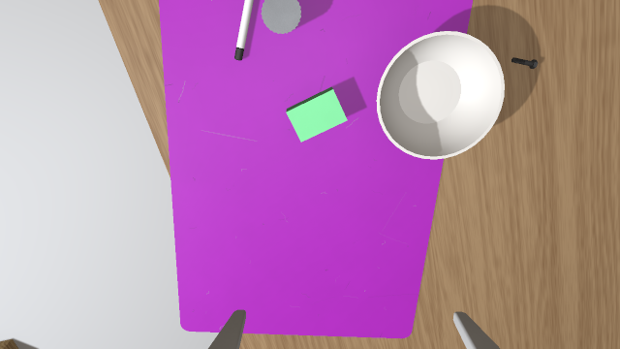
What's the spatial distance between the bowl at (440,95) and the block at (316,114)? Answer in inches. 5.0
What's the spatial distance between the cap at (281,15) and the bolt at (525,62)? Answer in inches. 9.5
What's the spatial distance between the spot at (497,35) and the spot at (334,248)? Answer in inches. 11.1
